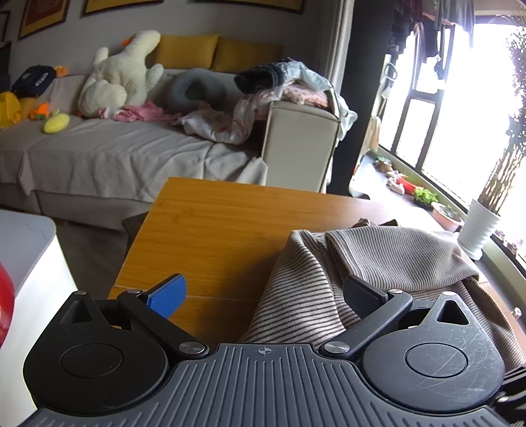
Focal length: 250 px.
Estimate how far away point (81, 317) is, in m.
0.074
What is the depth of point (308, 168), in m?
0.828
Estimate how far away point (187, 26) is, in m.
1.164
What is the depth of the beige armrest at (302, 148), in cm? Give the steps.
Actual size: about 23.4 cm
Edge pixels: (264, 141), (332, 154)
Size in pixels = sqrt((332 - 264)^2 + (154 - 141)^2) = 69 px
Depth = focal length * actual size / size in pixels = 250 * 23.4 / 69 = 84.8 cm
